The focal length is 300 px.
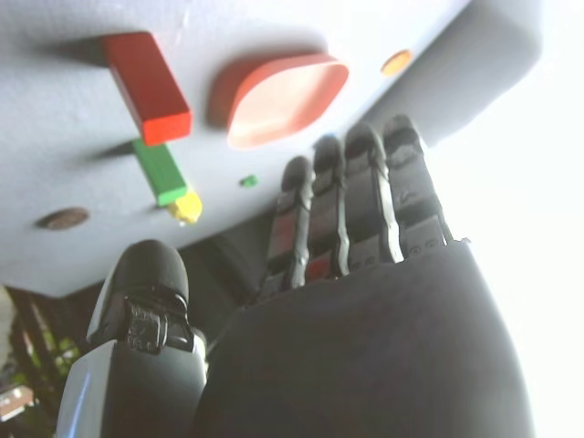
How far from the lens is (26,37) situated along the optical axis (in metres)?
0.145

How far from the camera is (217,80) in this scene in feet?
0.829

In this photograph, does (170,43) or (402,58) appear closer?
(170,43)

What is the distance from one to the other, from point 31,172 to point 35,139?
4.5 cm

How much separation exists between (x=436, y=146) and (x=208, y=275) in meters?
0.610

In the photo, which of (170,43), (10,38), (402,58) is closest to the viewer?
(10,38)

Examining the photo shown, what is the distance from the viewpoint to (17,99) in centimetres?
17.3

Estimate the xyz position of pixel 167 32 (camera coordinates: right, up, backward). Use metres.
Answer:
(-0.091, 0.125, -0.186)

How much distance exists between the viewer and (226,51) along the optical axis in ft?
0.746

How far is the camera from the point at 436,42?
39.2cm

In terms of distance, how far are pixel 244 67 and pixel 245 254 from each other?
2.050ft

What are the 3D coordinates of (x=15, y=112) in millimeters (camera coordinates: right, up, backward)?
(-183, 74, -180)

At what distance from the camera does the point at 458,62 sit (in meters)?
0.393

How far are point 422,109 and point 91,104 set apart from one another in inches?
16.64

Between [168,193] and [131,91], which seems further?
[168,193]

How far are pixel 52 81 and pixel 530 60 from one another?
1.543 feet

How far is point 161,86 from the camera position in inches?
6.71

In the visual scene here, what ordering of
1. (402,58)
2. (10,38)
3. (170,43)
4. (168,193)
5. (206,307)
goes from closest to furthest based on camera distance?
(10,38), (170,43), (168,193), (402,58), (206,307)

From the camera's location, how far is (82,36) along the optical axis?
0.527 ft

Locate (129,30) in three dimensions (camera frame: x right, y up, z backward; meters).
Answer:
(-0.107, 0.118, -0.172)

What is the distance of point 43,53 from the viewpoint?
0.515 ft

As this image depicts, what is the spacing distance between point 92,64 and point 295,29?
14.9cm
